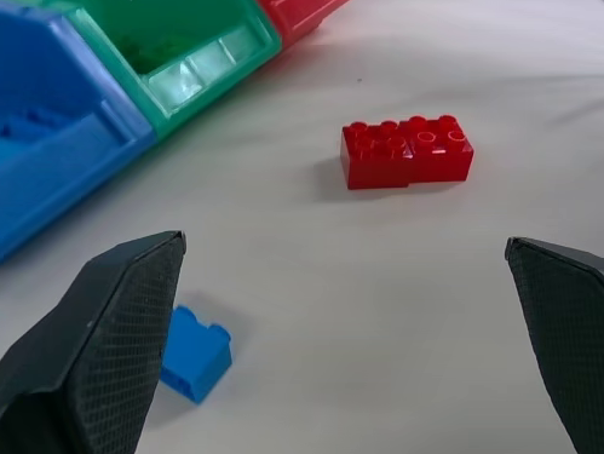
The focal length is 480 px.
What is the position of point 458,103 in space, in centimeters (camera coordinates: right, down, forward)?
(10.0, -7.9, 30.2)

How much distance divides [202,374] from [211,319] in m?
0.033

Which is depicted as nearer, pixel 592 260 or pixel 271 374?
pixel 592 260

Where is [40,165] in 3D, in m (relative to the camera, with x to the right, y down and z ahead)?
(-0.106, -0.025, 0.195)

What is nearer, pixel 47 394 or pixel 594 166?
pixel 47 394

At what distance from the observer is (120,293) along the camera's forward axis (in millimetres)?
70

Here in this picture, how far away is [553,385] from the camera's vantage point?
8.4 cm

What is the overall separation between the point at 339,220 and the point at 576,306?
155 mm

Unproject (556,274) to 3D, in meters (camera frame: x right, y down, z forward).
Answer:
(0.045, 0.008, 0.082)

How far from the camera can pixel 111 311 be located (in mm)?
66

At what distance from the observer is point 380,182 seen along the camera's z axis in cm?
23.9

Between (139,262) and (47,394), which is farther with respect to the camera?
(139,262)

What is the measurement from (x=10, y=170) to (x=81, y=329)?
0.155m

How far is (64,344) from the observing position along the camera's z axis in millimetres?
61

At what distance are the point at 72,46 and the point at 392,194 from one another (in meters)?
0.164

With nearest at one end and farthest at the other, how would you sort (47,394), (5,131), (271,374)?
(47,394) < (271,374) < (5,131)

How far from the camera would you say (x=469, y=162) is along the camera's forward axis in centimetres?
23.5

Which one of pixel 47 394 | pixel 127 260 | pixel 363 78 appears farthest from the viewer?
pixel 363 78

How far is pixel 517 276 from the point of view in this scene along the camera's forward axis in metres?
0.099

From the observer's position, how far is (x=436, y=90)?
12.44 inches

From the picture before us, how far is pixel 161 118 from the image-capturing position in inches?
9.15

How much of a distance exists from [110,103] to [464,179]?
0.575ft
